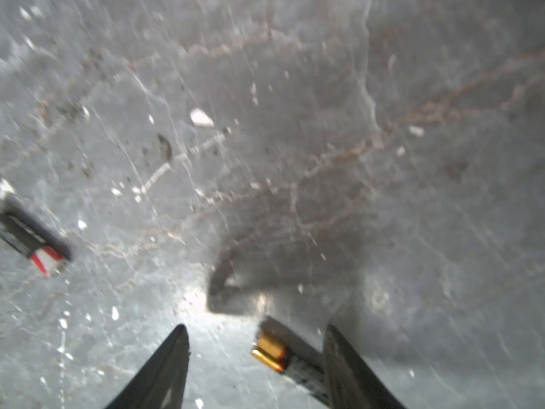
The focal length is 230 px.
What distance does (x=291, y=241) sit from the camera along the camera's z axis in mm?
92

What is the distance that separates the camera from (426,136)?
3.10 inches

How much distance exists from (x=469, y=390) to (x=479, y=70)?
109 mm

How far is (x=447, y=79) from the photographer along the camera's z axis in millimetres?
75

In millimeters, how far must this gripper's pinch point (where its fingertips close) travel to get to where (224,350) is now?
25

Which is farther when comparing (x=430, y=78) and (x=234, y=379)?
(x=234, y=379)

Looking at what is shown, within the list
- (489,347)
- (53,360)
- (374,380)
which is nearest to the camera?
(374,380)

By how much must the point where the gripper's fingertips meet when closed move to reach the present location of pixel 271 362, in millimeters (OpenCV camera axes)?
(7, 16, 9)

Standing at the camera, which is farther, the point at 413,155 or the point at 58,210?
the point at 58,210

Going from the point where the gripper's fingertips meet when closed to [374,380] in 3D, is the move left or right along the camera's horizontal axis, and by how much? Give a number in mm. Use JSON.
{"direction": "right", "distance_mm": 38}

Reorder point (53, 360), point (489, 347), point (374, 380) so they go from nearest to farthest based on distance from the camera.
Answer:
point (374, 380) → point (489, 347) → point (53, 360)

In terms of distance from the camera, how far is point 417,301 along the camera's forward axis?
0.296ft

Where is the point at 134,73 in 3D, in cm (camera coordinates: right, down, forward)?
(-5.4, -4.8, 8.7)

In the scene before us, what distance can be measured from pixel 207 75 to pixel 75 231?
95mm

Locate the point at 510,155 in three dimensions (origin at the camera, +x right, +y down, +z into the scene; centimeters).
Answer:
(7.4, -1.4, 7.7)

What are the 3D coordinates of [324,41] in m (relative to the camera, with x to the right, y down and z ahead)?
(0.017, -0.050, 0.077)

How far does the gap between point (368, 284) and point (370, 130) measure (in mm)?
54

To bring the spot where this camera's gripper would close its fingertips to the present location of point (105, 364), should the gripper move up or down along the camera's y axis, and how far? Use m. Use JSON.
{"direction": "down", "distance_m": 0.033}

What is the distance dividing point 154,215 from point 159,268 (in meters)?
0.02

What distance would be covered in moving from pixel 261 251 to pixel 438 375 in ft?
0.27

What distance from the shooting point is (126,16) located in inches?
3.26

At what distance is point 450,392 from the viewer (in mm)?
96

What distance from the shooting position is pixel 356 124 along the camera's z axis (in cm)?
8.1

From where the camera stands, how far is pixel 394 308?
0.09 metres

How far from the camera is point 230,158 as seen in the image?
8.8cm

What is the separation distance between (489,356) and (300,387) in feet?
0.24

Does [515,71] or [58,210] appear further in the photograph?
[58,210]
